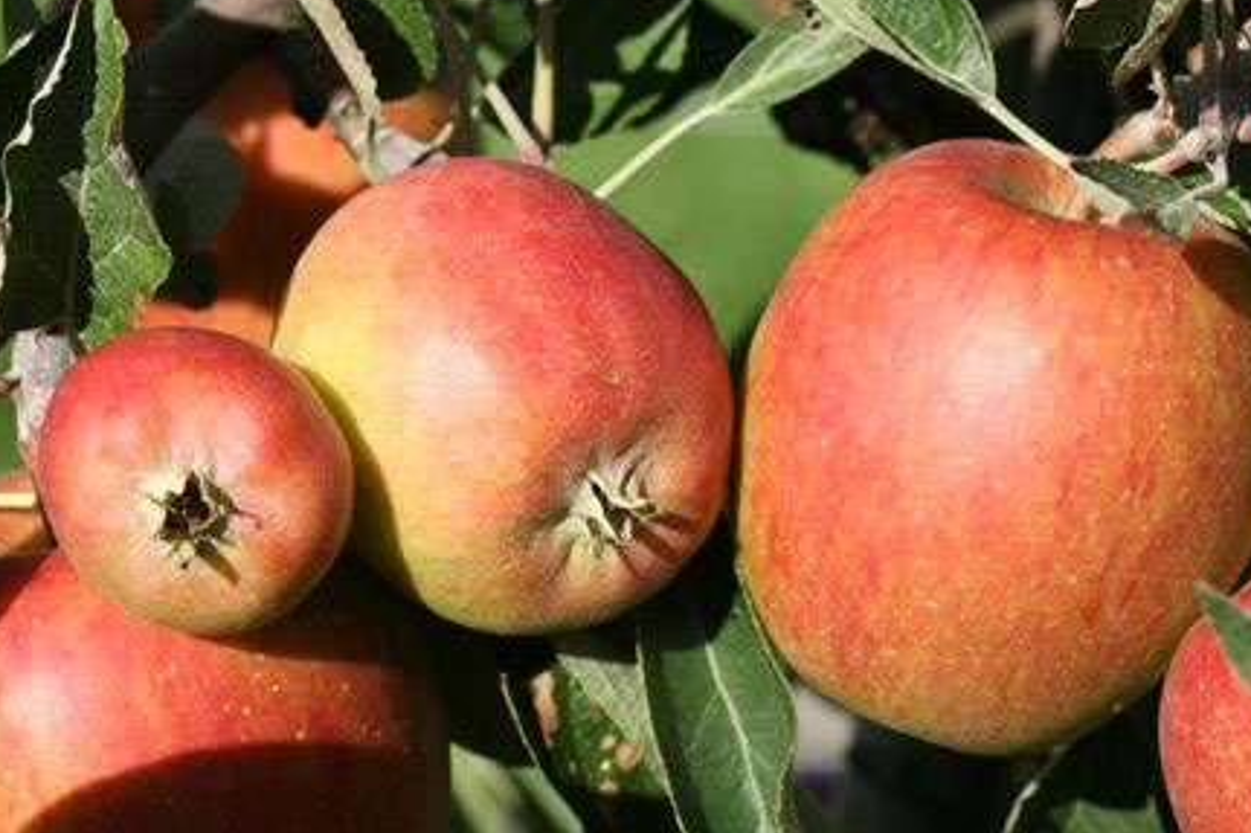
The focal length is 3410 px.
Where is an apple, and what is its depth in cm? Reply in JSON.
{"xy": [999, 448], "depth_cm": 44.8}
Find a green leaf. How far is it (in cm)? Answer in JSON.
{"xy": [76, 195], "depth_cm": 46.1}
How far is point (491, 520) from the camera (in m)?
0.449
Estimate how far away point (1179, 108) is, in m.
0.471
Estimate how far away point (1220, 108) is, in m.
0.460
